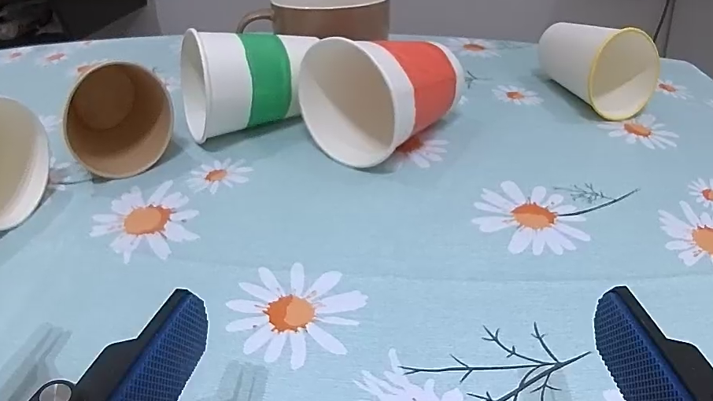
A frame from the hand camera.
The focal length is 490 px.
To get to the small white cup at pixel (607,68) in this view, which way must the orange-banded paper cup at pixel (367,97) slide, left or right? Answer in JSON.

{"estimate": "right"}

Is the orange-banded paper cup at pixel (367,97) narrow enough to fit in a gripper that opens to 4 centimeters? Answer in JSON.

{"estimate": false}

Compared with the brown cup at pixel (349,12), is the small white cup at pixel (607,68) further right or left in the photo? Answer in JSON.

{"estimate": "right"}

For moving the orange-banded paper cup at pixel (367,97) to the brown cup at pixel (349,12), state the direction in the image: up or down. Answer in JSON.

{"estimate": "up"}

